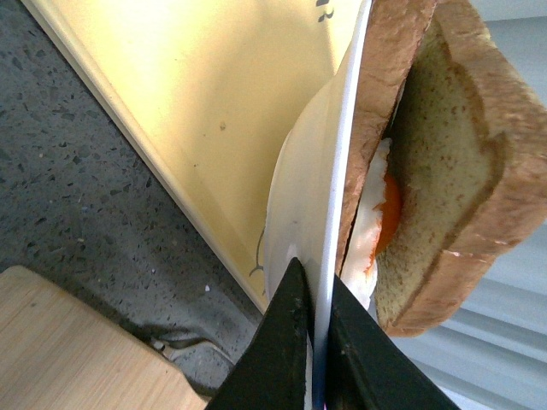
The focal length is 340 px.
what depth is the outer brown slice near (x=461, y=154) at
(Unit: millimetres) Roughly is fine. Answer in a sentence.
Relative to the camera, the outer brown slice near (x=461, y=154) sits at a depth of 92mm.
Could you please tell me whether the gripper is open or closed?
The gripper looks closed around a thin white object.
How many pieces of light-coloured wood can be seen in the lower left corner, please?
Just one.
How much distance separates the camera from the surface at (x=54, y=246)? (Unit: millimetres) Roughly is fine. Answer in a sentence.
The distance between the camera and the surface at (x=54, y=246) comes out to 100mm.
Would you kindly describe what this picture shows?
A close-up view shows bread with a white and orange-red filling beside a pale yellow tray-like surface, with a dark speckled countertop and a piece of light wood nearby.
